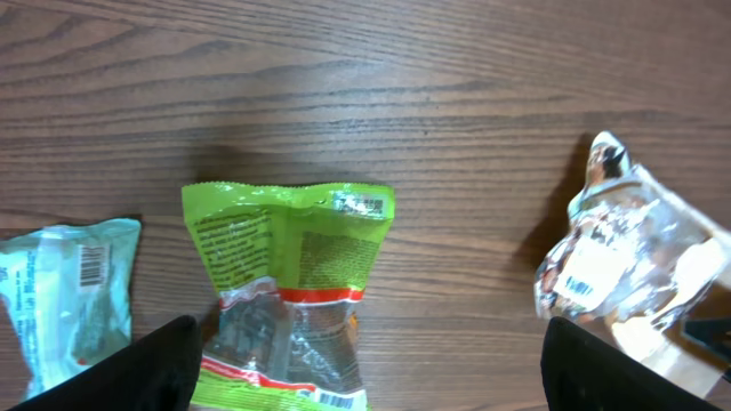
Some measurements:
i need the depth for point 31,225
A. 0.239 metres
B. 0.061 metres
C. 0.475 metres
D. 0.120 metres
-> A
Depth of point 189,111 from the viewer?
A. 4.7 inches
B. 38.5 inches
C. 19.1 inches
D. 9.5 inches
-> D
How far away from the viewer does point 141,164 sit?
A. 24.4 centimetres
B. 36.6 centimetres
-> A
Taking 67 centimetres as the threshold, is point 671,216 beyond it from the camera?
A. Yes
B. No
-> B
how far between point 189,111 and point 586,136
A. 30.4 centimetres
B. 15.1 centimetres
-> A
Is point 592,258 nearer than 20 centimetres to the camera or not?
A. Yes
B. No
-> B
